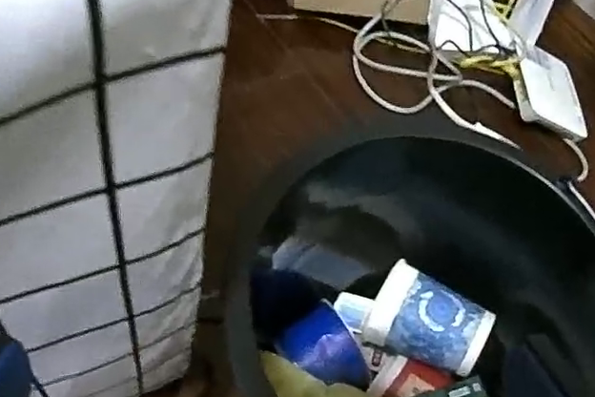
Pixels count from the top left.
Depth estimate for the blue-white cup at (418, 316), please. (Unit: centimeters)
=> 39.3 cm.
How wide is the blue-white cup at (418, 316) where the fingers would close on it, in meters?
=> 0.056 m.
